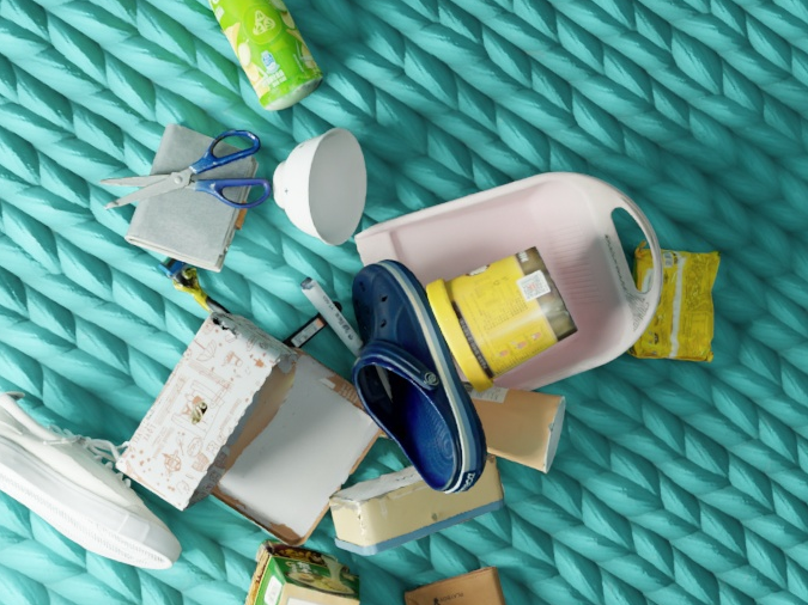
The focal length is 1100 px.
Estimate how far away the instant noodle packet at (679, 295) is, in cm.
120.2
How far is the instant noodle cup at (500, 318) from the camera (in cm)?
107.1
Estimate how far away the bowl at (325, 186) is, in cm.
111.7
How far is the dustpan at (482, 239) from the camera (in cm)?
112.2
